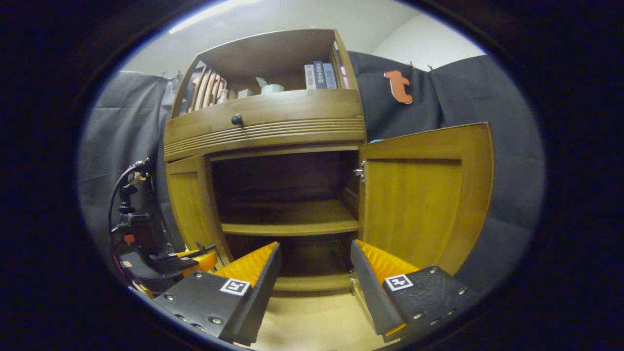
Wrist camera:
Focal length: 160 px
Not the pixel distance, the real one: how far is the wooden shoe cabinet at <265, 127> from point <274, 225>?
approximately 292 mm
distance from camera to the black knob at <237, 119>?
approximately 329 mm
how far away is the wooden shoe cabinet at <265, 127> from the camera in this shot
approximately 340 mm
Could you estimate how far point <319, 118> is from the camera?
approximately 330 mm
